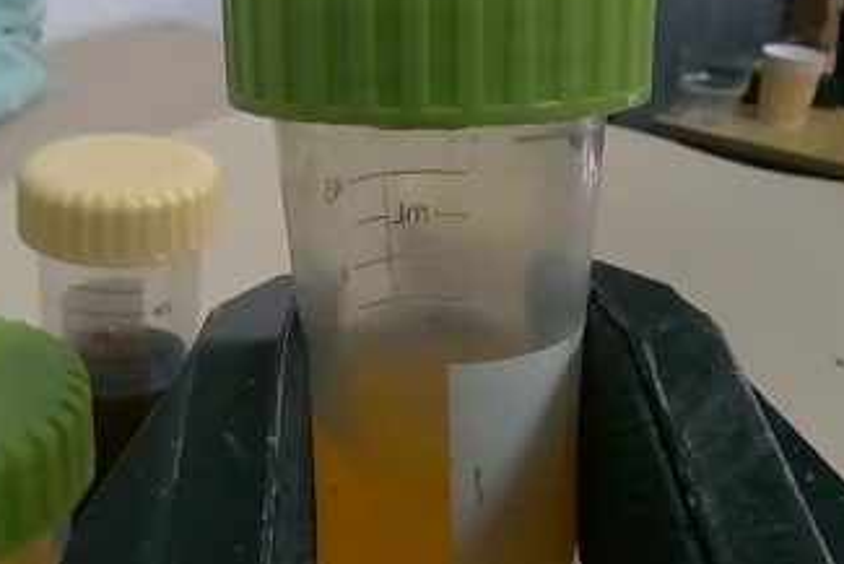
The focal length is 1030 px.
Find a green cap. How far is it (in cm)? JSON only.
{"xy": [437, 32], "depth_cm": 6.8}
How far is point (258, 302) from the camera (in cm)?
9.1
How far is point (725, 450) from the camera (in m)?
0.066
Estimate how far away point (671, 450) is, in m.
0.067
